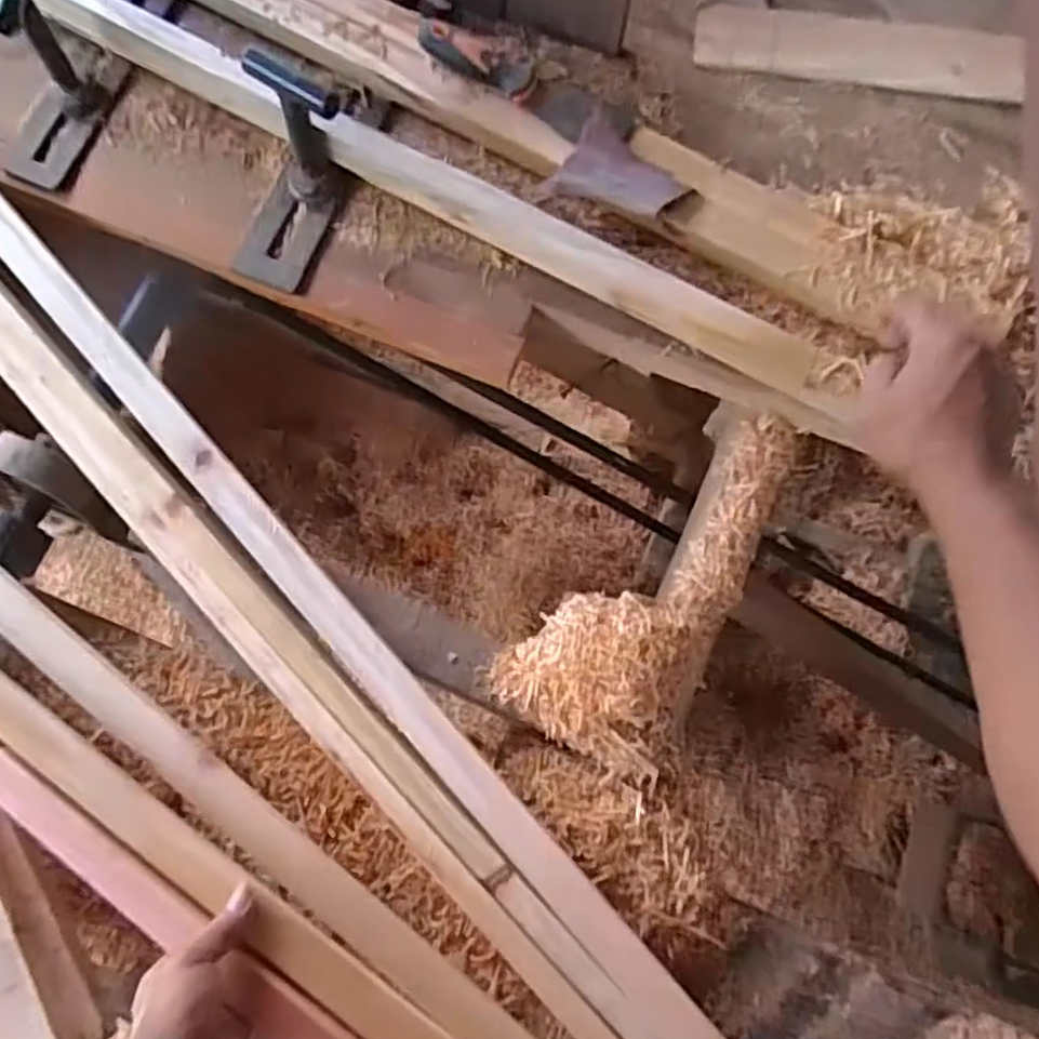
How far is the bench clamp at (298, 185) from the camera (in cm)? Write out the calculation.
Edge pixels: (291, 66), (286, 294)
True size: about 18.3 cm
Size in pixels = sqrt((291 - 286)^2 + (294 - 66)^2) = 228 px
Focal length: about 780 px
Depth = focal length * true size / size in pixels = 780 * 18.3 / 228 = 62.6 cm
